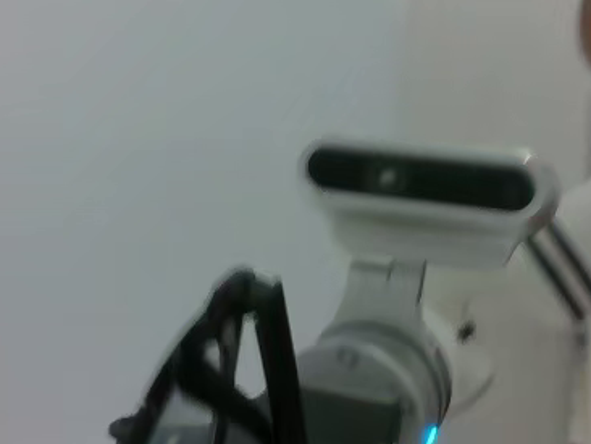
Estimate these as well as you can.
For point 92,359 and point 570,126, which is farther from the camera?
point 570,126
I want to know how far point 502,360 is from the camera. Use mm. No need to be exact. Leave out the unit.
1880
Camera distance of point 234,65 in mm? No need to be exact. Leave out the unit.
824
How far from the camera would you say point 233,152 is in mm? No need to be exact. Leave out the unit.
821
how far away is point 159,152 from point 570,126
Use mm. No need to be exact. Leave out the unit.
1254
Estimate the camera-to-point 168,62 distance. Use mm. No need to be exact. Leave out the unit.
828
